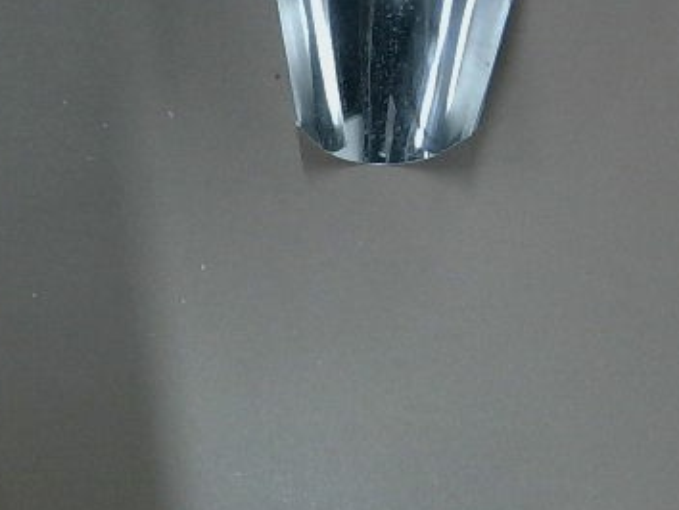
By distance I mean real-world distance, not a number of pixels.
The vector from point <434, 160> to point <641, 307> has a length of 10.3 centimetres.
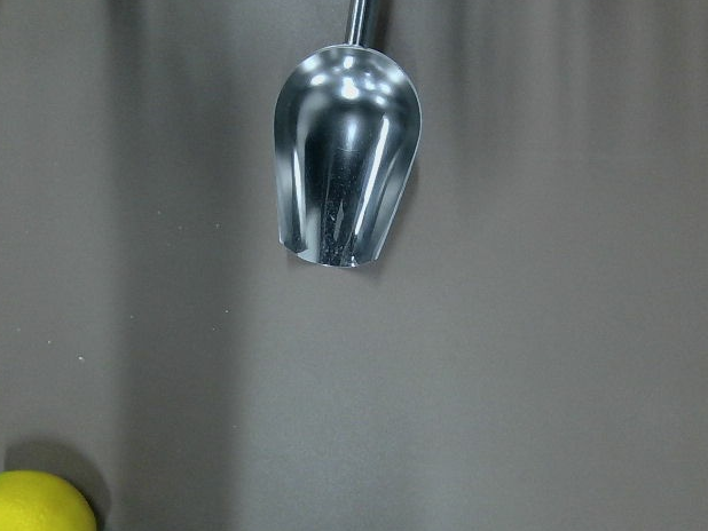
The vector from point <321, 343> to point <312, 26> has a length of 23.1 centimetres.
